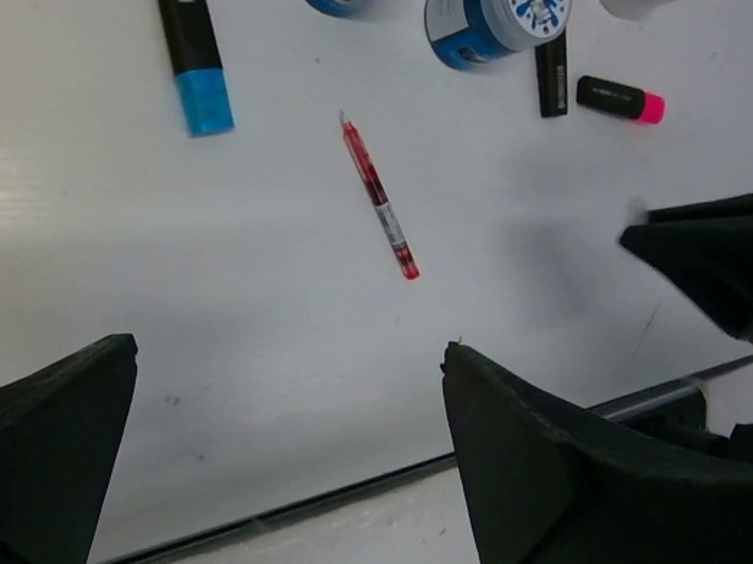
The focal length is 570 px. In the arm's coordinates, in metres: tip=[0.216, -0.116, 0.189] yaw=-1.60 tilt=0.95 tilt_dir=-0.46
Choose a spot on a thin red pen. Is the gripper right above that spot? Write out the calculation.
Thin red pen: pixel (352, 137)
Going straight down, the gripper lands at: (127, 303)
Error right in the picture ≈ 0.140 m
Error up in the picture ≈ 0.103 m
Picture right, in the arm's axes = (cos(yaw), sin(yaw)) = (cos(-1.60), sin(-1.60)) = (-0.029, -1.000)
Picture up, in the arm's axes = (-sin(yaw), cos(yaw)) = (1.000, -0.029)
Move = error right · picture right + error up · picture up = 0.140 · (-0.029, -1.000) + 0.103 · (1.000, -0.029) = (0.099, -0.143) m
New position = tip + move = (0.216, -0.116) + (0.099, -0.143) = (0.315, -0.259) m
Distance to move = √(0.099² + (-0.143)²) = 0.174 m
Lined up (within 0.02 m)? 0.174 ≥ 0.02, so no
